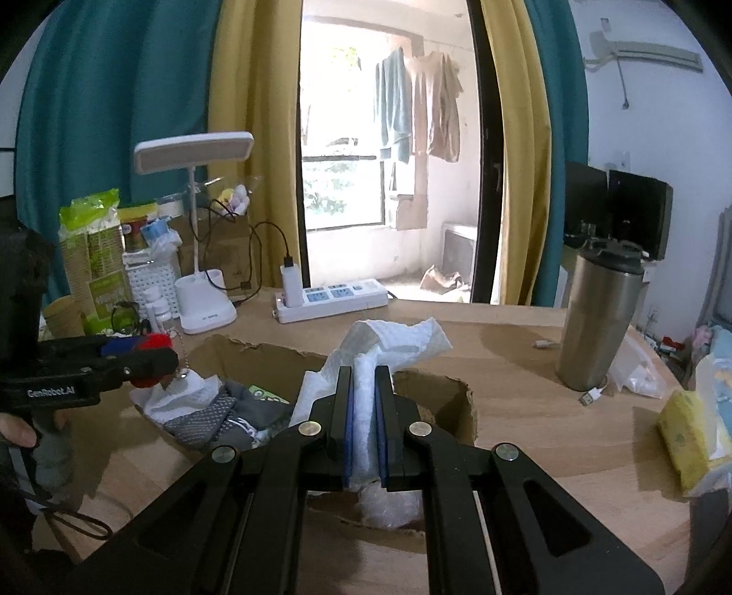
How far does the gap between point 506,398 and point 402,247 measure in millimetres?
2344

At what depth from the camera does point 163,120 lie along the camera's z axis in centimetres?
45.7

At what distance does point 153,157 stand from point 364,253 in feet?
7.367

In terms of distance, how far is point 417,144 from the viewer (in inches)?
60.64

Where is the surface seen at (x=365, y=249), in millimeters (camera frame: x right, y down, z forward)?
(31, -435, 2429)

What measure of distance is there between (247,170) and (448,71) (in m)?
1.450

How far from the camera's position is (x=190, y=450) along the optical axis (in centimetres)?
14.2

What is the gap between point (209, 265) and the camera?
18.71 inches

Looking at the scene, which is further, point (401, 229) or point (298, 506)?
point (401, 229)

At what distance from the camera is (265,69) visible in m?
0.454

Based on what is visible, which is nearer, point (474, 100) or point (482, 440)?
point (482, 440)

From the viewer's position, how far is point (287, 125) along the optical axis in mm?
509

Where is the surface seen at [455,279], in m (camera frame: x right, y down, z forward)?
(0.816, -0.170, 2.369)

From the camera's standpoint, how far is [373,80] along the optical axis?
1.412 m

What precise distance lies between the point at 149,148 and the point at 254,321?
31.7cm

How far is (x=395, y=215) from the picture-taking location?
2.384m

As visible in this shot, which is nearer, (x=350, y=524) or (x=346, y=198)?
(x=350, y=524)
